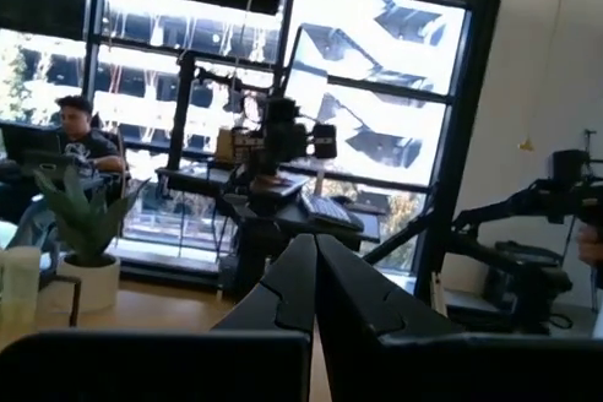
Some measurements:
Operator: Looking at this picture, how long is the small white-capped medicine bottle at (22,256)? Roughly is fine. Write numbers in words.
Robot: seven centimetres
